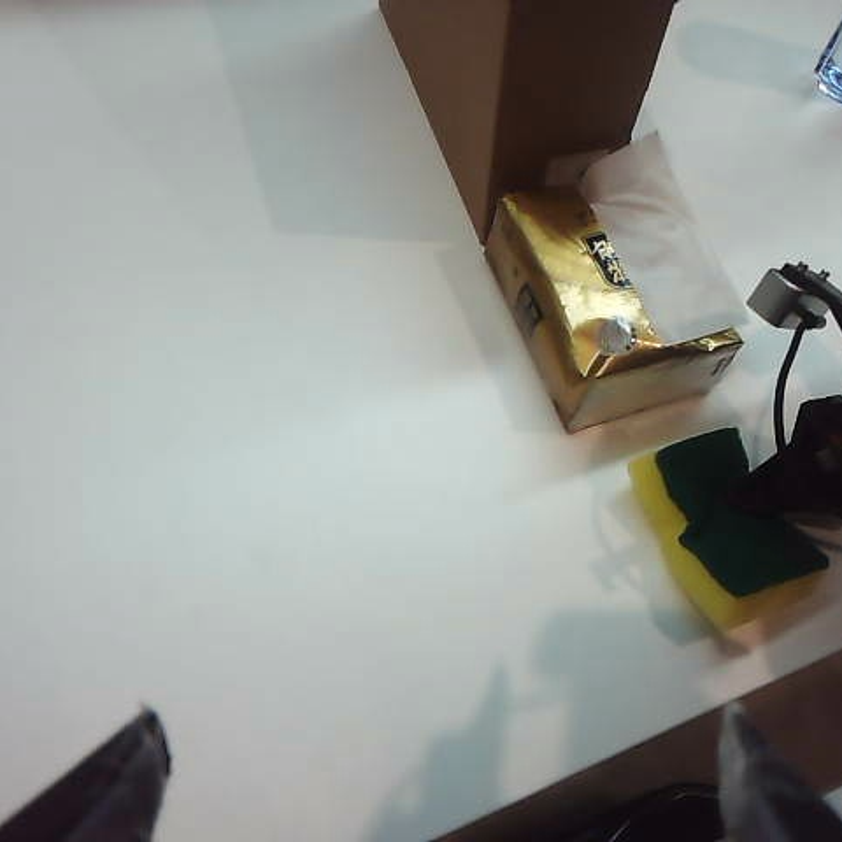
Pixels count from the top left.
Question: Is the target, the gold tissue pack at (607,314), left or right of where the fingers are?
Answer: Right

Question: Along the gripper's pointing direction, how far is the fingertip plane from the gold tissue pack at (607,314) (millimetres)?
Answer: ~343 mm

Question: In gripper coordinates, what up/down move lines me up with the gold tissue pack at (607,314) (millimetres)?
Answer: Down: 79 mm

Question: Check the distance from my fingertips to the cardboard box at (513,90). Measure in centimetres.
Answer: ~38.4 cm

